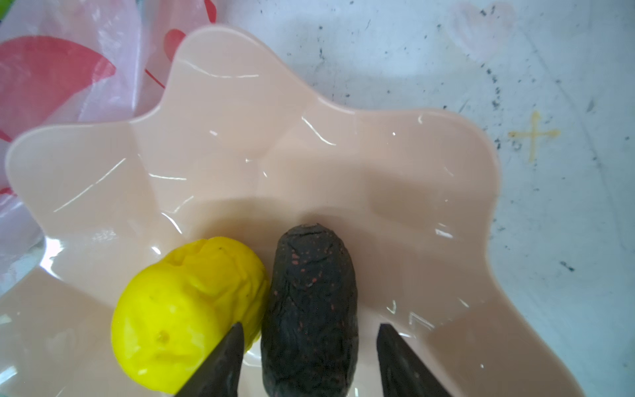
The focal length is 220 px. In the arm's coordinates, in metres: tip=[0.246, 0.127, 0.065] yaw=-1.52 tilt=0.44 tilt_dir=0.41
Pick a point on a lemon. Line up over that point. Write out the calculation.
Lemon: pixel (185, 308)
Where the gripper would land: (308, 337)
Error right in the picture ≈ -0.046 m
Error up in the picture ≈ 0.014 m
Picture right, in the arm's axes = (cos(yaw), sin(yaw)) = (cos(-1.52), sin(-1.52)) = (0.051, -0.999)
Picture up, in the arm's axes = (-sin(yaw), cos(yaw)) = (0.999, 0.051)
Move = error right × picture right + error up × picture up = -0.046 × (0.051, -0.999) + 0.014 × (0.999, 0.051) = (0.012, 0.047) m
Goal = tip + move = (0.246, 0.127) + (0.012, 0.047) = (0.258, 0.174) m
Distance to move = √(0.012² + 0.047²) = 0.049 m
Lined up before the move (within 0.02 m)? 0.049 ≥ 0.02, so no
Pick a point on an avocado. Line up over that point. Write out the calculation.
Avocado: pixel (309, 275)
Where the gripper would land: (308, 337)
Error right in the picture ≈ 0.000 m
Error up in the picture ≈ 0.023 m
Picture right, in the arm's axes = (cos(yaw), sin(yaw)) = (cos(-1.52), sin(-1.52)) = (0.051, -0.999)
Picture up, in the arm's axes = (-sin(yaw), cos(yaw)) = (0.999, 0.051)
Move = error right × picture right + error up × picture up = 0.000 × (0.051, -0.999) + 0.023 × (0.999, 0.051) = (0.023, 0.001) m
Goal = tip + move = (0.246, 0.127) + (0.023, 0.001) = (0.269, 0.128) m
Distance to move = √(0.023² + 0.001²) = 0.023 m
Lined up before the move (within 0.02 m)? 0.023 ≥ 0.02, so no
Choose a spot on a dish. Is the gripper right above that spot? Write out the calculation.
Dish: pixel (240, 137)
Where the gripper would land: (308, 337)
Error right in the picture ≈ -0.037 m
Error up in the picture ≈ 0.082 m
Picture right, in the arm's axes = (cos(yaw), sin(yaw)) = (cos(-1.52), sin(-1.52)) = (0.051, -0.999)
Picture up, in the arm's axes = (-sin(yaw), cos(yaw)) = (0.999, 0.051)
Move = error right × picture right + error up × picture up = -0.037 × (0.051, -0.999) + 0.082 × (0.999, 0.051) = (0.080, 0.041) m
Goal = tip + move = (0.246, 0.127) + (0.080, 0.041) = (0.326, 0.168) m
Distance to move = √(0.080² + 0.041²) = 0.090 m
Lined up (within 0.02 m)? 0.090 ≥ 0.02, so no
